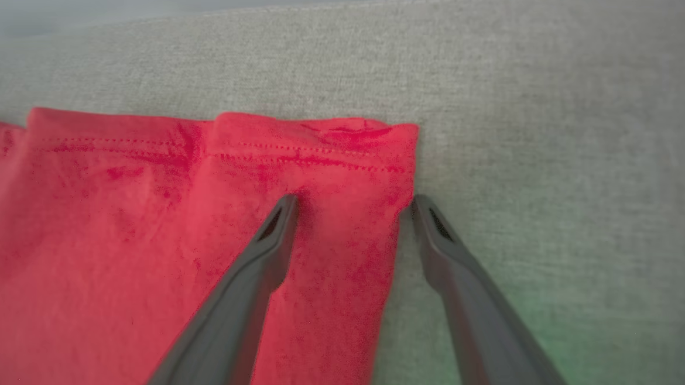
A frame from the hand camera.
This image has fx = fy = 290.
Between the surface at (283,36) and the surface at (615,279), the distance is 17.7 cm.
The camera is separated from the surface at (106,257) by 13.2 cm.
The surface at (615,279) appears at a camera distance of 9.2 cm.
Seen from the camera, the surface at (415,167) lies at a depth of 11.6 cm.
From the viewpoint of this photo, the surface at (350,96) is 13.3 cm away.
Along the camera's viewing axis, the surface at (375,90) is 13.1 cm out.
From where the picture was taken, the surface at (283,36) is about 14.9 cm away.
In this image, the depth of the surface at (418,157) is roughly 11.8 cm.
